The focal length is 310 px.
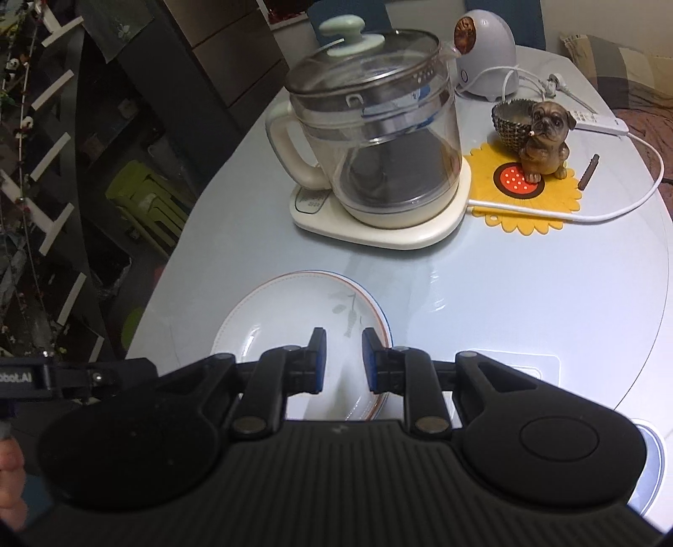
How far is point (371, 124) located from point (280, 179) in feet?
1.053

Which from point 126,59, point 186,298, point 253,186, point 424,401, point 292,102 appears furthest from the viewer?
point 126,59

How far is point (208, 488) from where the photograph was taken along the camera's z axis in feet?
0.117

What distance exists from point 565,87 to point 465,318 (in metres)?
0.555

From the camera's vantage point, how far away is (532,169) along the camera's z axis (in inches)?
12.83

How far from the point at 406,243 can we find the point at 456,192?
0.272ft

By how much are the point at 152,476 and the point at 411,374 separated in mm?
68

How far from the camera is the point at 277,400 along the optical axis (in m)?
0.066

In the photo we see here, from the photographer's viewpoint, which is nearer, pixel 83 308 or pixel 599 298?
pixel 599 298

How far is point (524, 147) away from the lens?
331 millimetres

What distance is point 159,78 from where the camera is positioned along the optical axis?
1121 millimetres

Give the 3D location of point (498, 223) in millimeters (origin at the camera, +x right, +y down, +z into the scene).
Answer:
(181, -39, 324)

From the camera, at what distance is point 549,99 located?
0.424 meters

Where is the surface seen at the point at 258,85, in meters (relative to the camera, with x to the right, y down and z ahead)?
(-0.405, -0.844, 1.321)

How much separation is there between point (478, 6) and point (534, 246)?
4.266 feet

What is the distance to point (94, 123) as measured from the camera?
4.882 ft

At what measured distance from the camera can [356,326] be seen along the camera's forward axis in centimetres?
28.1

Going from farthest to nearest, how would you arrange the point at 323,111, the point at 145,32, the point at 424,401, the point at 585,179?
the point at 145,32 > the point at 585,179 > the point at 323,111 > the point at 424,401

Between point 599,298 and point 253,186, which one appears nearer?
point 599,298

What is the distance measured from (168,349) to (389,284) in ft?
1.136

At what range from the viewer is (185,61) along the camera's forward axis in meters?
1.004

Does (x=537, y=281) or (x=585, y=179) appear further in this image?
(x=585, y=179)

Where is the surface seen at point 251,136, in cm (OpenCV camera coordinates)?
(-21.2, -28.7, 67.7)
